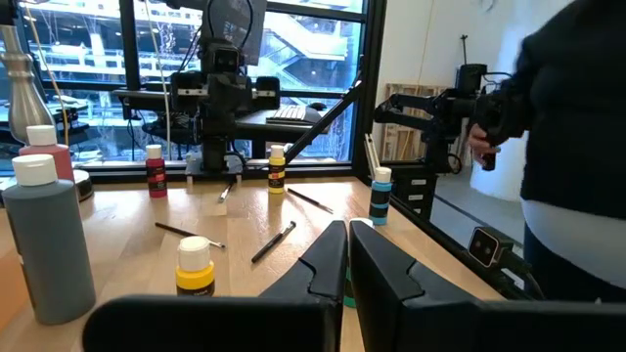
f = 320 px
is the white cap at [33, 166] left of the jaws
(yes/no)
Yes
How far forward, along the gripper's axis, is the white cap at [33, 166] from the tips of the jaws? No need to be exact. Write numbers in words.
One hundred fifty-nine millimetres
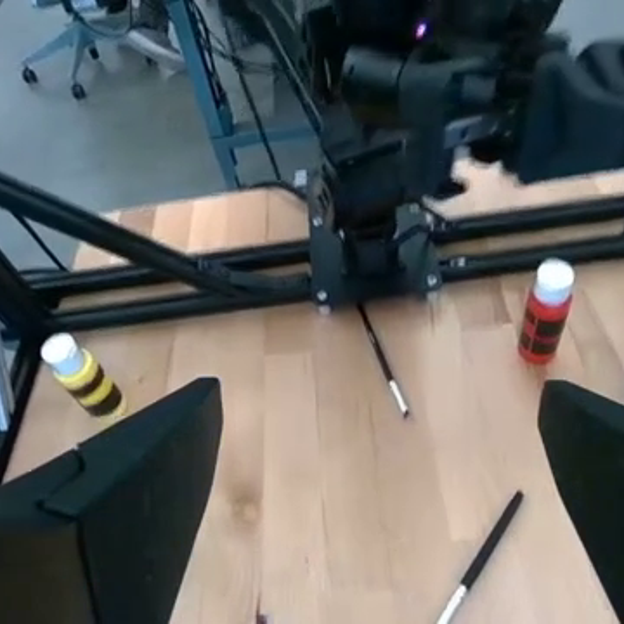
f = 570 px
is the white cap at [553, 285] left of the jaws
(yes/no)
No
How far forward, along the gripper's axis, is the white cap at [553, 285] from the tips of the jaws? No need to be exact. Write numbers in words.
Three hundred ten millimetres
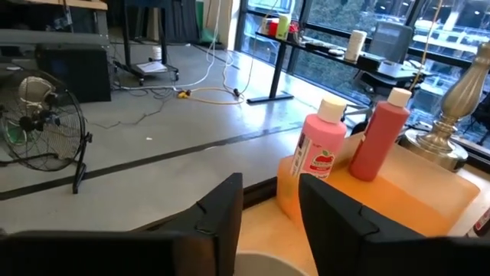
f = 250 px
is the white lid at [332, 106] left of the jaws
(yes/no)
No
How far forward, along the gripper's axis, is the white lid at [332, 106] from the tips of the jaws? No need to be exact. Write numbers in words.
One hundred seventy-two millimetres
